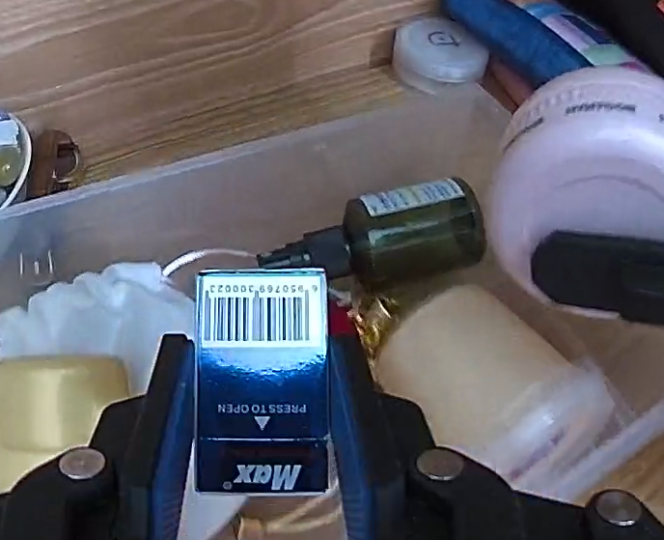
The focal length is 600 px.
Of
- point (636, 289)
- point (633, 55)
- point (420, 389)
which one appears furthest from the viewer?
point (633, 55)

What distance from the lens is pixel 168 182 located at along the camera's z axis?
0.205 meters

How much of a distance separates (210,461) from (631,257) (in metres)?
0.097

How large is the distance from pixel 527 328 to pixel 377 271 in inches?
2.72

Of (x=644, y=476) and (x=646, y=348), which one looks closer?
(x=644, y=476)

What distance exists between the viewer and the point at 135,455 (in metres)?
0.083

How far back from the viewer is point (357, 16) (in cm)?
35.9

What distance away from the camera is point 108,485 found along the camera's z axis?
7.5 cm

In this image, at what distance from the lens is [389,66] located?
1.296 ft

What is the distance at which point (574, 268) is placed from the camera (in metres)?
0.128

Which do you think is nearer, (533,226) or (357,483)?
(357,483)

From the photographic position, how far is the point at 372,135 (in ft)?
0.782

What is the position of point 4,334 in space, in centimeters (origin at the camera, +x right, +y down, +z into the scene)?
(-11.3, 2.5, 18.4)

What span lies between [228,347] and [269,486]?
0.029 metres

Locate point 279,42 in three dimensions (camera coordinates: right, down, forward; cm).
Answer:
(-3.1, -13.9, 34.2)

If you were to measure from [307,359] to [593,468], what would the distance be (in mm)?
90

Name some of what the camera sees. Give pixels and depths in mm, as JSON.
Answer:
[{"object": "cream bottle", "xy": [468, 361], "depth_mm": 184}, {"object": "dark little bottle", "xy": [410, 225], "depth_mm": 235}, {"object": "white pouch", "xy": [92, 311], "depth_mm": 186}, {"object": "small blue box", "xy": [262, 369], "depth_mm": 115}]

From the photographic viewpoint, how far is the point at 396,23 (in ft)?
1.247
